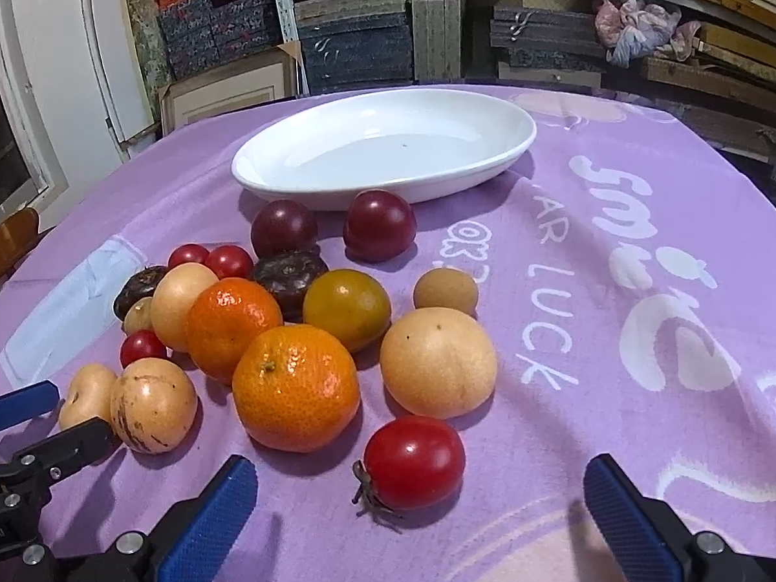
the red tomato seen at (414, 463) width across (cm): 3.2
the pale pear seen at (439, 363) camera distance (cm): 13.8
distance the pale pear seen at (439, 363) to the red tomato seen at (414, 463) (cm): 3.8
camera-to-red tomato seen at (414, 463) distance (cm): 11.6
